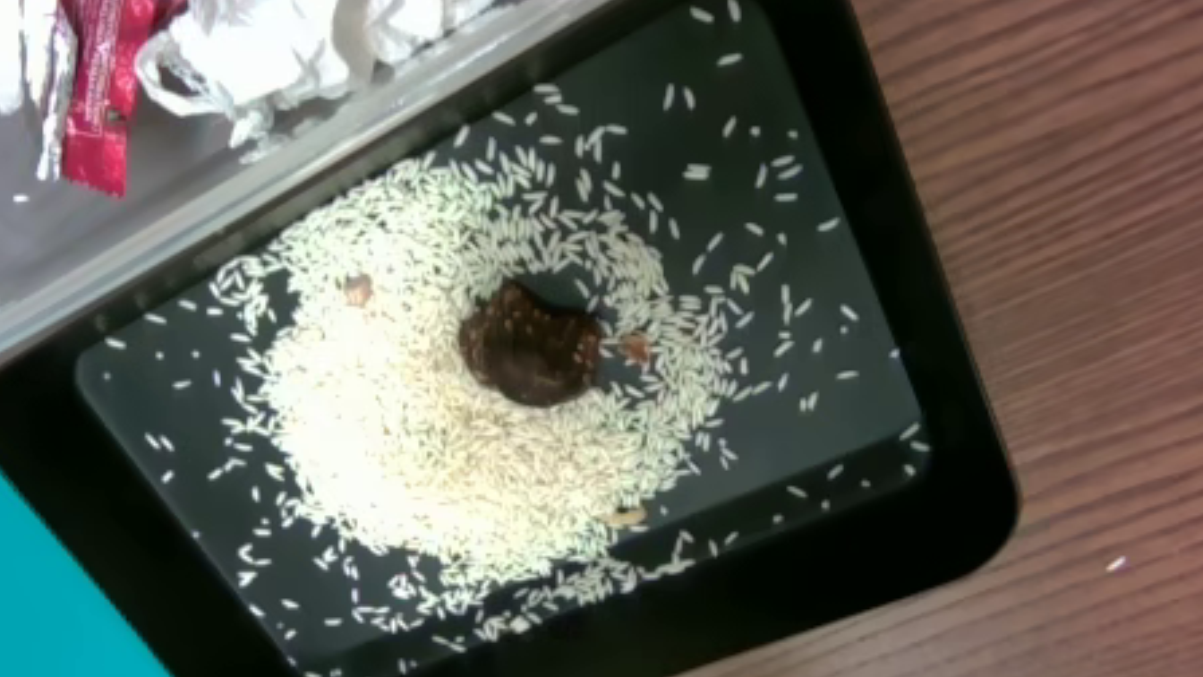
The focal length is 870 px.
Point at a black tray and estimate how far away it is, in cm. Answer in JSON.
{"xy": [847, 560], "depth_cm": 28.4}
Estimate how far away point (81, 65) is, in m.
0.22
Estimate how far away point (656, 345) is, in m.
0.27
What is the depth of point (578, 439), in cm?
28.9
